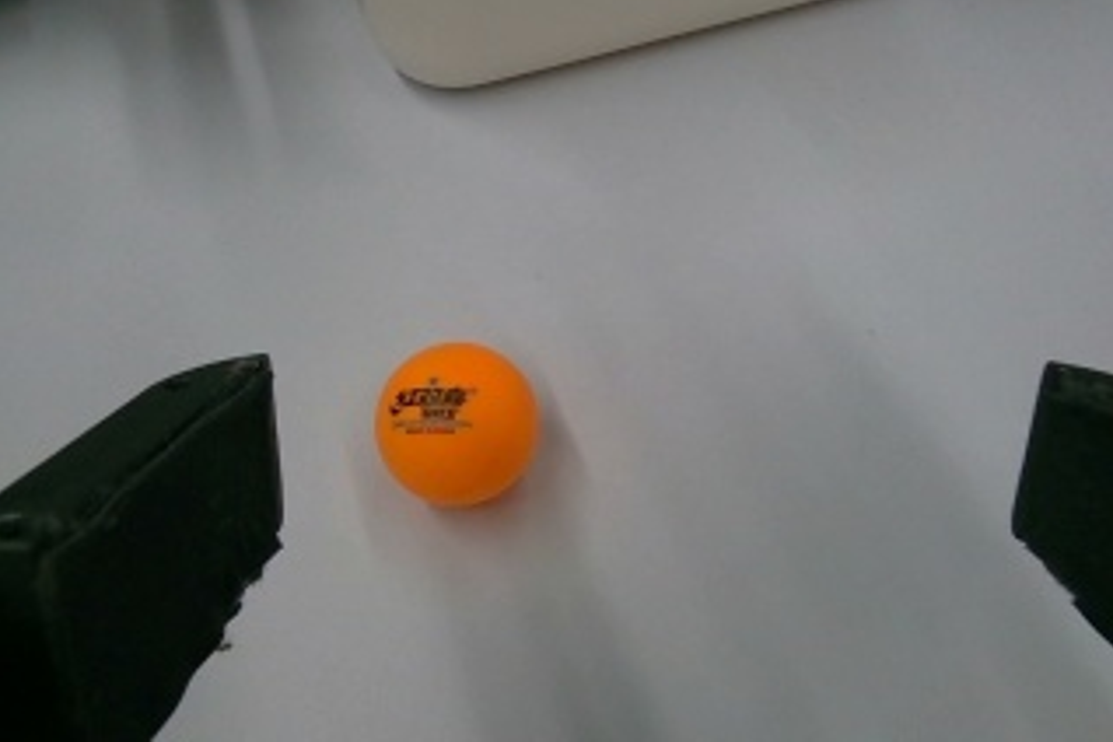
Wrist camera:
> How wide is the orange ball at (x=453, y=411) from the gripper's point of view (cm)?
4 centimetres
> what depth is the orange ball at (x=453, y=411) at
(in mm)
173 millimetres
